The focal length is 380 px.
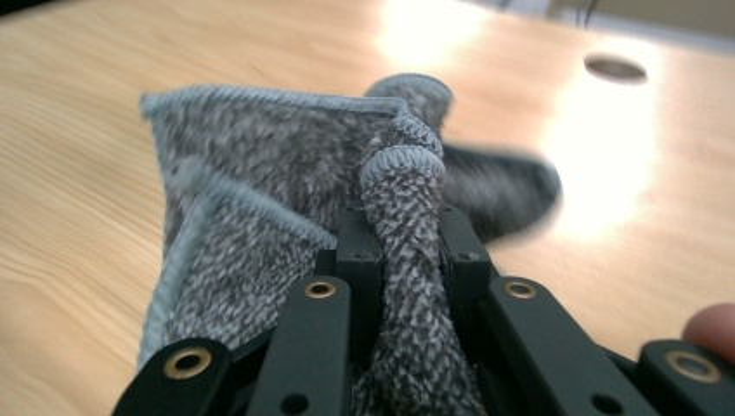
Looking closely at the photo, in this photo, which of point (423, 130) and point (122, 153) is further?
point (122, 153)

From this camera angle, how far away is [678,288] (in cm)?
17.6

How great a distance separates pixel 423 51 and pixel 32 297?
0.326m

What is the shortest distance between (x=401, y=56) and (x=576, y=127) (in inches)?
6.23

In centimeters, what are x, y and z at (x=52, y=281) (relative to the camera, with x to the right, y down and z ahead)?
(-14.7, 3.5, 17.6)

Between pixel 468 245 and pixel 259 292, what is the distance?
6.2 centimetres

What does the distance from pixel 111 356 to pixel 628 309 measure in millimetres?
222

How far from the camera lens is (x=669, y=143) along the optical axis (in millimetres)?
254

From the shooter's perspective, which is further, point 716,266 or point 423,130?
point 716,266

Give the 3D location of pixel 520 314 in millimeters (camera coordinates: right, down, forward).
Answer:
(26, 18, 64)

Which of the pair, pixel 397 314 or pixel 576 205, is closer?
pixel 397 314

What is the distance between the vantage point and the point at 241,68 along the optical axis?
0.320m

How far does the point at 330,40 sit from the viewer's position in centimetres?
35.9

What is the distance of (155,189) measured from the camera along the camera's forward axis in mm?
219

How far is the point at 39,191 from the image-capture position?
217 millimetres

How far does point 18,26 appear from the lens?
384 mm

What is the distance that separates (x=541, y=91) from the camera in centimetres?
29.9

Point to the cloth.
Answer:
(286, 208)
